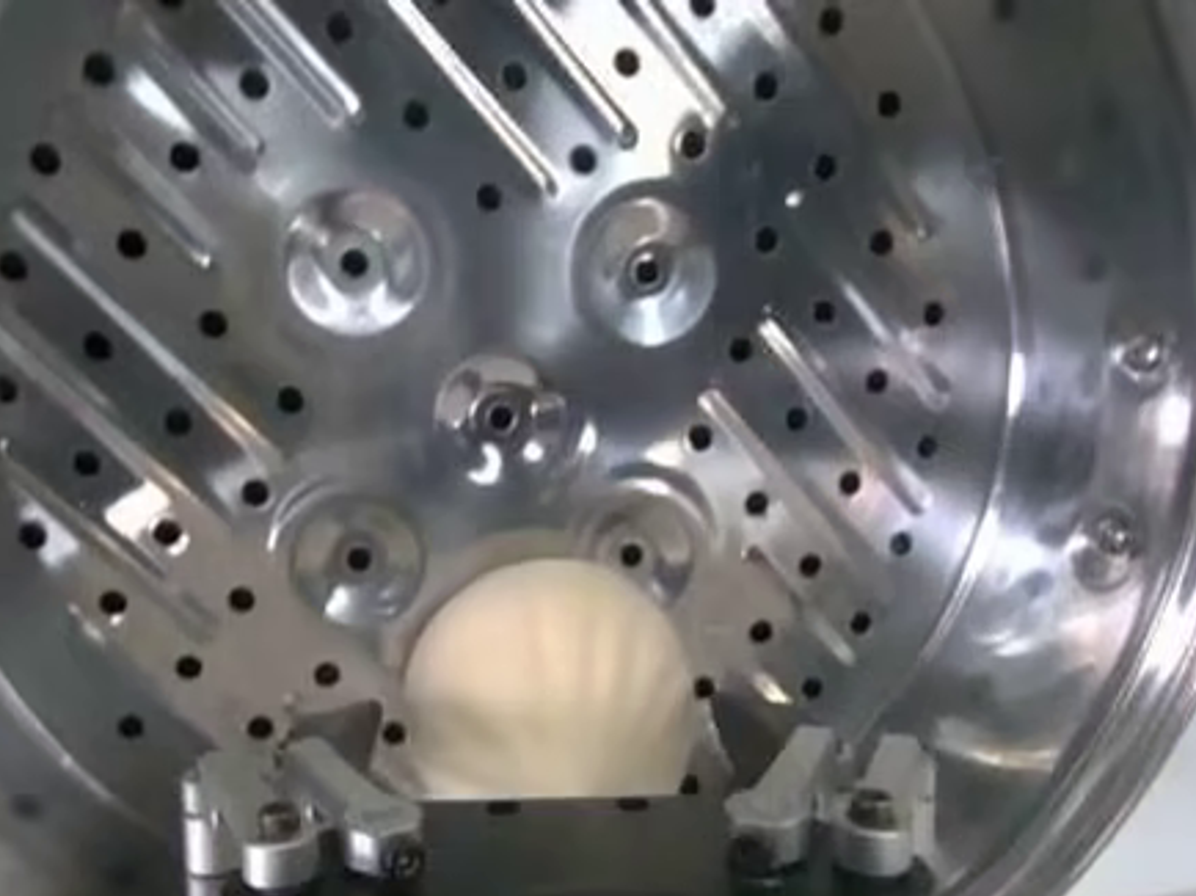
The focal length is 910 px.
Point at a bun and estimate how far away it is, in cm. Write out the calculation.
Position in the image: (547, 676)
Opposite edges: (406, 681), (695, 675)
Apparent size = √((695 − 406)² + (681 − 675)²) = 289 px
Real size ≈ 7.8 cm
Distance from the camera = focal length × real size ÷ apparent size = 910 × 7.8 ÷ 289 = 24.6 cm
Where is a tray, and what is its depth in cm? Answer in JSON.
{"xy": [880, 417], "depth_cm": 24.7}
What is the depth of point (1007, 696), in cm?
22.9
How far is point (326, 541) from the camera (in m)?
0.231
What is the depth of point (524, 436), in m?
0.234
